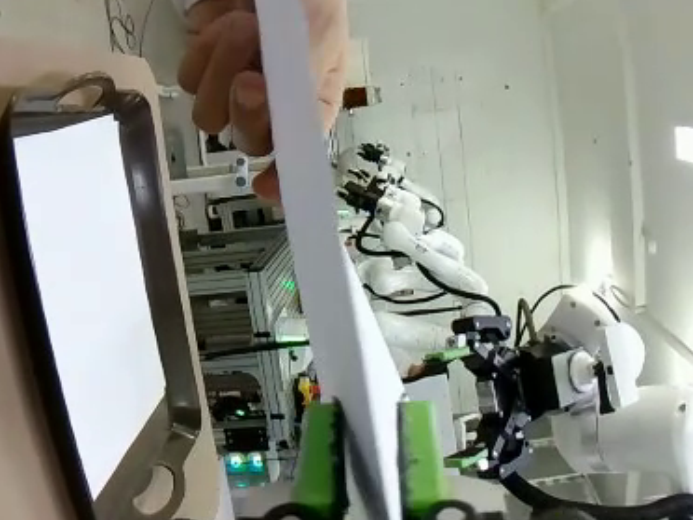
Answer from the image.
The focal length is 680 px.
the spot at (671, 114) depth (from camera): 3.08 meters.
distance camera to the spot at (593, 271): 4.72 meters.
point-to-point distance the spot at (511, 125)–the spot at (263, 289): 3.36 meters.
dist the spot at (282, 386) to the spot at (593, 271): 3.18 meters.
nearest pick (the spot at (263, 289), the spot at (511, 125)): The spot at (263, 289).
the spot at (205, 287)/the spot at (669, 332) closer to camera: The spot at (205, 287).
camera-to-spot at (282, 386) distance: 2.29 meters.
